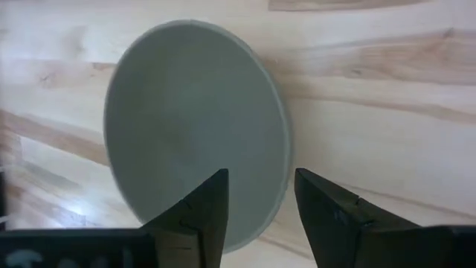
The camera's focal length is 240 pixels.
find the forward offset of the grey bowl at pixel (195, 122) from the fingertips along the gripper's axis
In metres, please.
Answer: 0.096
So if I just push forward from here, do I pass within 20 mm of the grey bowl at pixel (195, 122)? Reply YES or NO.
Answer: NO
